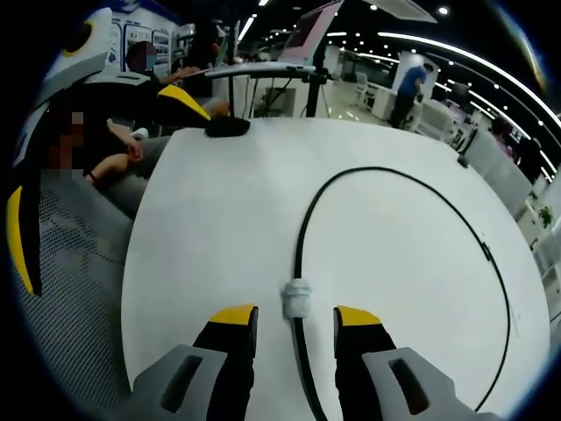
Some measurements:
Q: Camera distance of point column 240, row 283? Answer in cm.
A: 15.8 centimeters or so.
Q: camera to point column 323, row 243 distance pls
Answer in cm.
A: The camera is 19.7 centimeters from point column 323, row 243.
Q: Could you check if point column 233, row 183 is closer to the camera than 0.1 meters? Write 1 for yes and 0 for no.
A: 0
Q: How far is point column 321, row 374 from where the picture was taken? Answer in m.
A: The depth is 0.109 meters.
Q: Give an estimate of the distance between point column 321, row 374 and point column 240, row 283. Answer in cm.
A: roughly 10.9 centimeters
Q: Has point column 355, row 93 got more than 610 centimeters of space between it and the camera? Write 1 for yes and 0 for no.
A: 0
